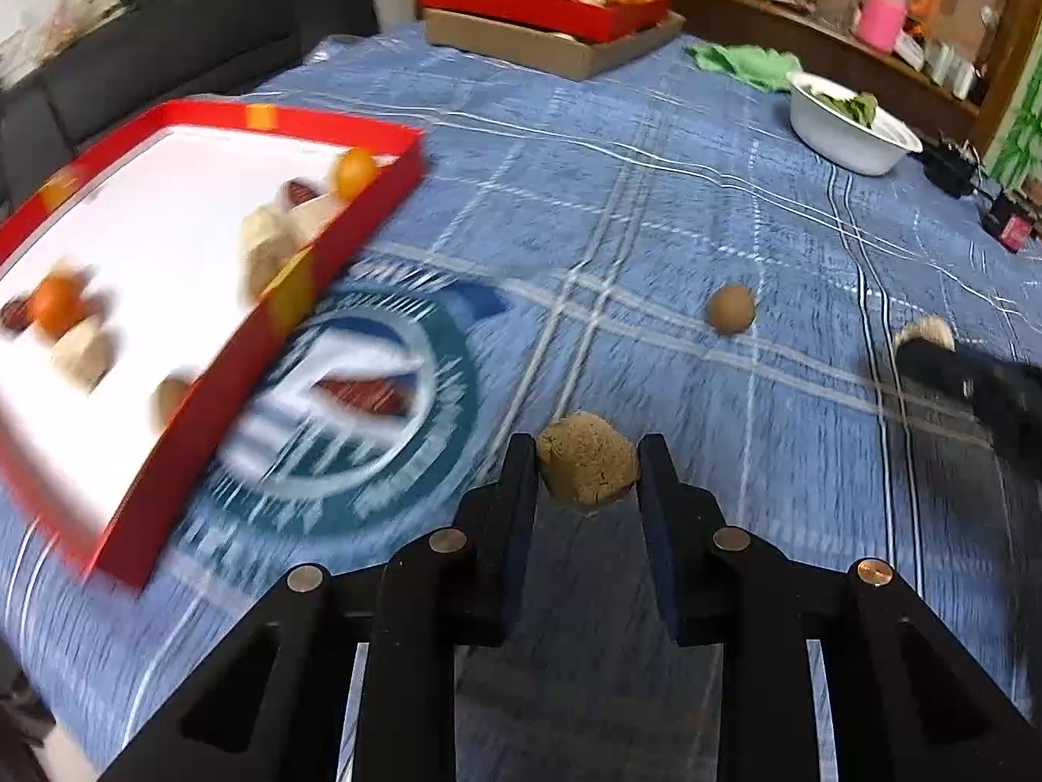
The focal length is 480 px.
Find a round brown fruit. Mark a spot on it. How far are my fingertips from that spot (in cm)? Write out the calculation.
Where the fingertips would meet: pixel (576, 453), depth: about 13.1 cm
Round brown fruit: pixel (731, 309), depth: about 19.4 cm
Ahead = object depth - fingertip depth = 19.4 - 13.1 = 6.3 cm
Right of the fingertips: about 6.5 cm
Down from the fingertips: about -4.3 cm
Distance = sqrt(ahead^2 + right^2 + down^2) = sqrt(6.3^2 + 6.5^2 + (-4.3)^2) = 10.0 cm
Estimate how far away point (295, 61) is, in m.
0.888
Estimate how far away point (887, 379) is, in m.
0.200
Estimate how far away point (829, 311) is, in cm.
22.7
